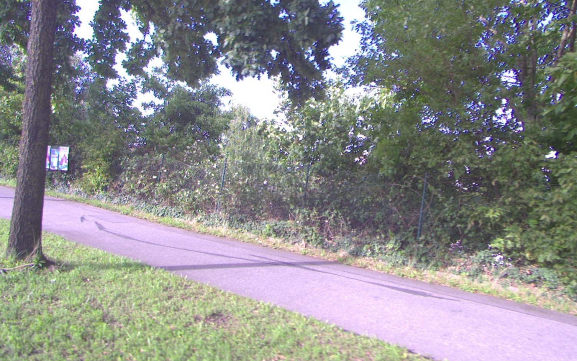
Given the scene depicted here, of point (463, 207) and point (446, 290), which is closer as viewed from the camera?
point (446, 290)

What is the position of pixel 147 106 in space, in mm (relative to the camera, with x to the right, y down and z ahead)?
(-5282, -2649, 14571)

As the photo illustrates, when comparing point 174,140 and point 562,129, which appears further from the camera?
point 174,140

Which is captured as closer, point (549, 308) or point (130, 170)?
point (549, 308)

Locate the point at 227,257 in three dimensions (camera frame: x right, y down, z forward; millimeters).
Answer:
(-1130, 1382, 7006)

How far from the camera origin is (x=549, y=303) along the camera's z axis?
560cm

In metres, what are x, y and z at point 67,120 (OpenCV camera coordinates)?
(-9.45, -2.44, 16.77)

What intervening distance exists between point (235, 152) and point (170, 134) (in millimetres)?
34117

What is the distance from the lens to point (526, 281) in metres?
6.05

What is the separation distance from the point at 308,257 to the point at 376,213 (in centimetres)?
181

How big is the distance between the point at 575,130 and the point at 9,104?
19.7 meters

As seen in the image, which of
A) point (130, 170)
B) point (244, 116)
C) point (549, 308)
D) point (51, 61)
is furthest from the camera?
point (244, 116)

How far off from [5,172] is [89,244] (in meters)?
13.1

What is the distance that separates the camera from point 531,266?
6.19 meters

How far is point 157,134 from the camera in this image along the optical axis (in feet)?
44.6

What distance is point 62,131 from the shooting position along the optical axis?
15588mm

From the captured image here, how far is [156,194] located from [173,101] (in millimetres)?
3594

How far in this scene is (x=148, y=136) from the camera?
1395cm

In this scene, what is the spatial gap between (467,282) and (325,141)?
238 inches

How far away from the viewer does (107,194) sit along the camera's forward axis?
12.8 m

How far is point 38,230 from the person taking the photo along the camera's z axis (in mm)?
4982

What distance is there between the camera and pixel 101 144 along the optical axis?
13.3m

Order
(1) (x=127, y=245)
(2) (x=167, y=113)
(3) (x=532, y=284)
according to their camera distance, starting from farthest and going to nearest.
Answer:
(2) (x=167, y=113), (1) (x=127, y=245), (3) (x=532, y=284)
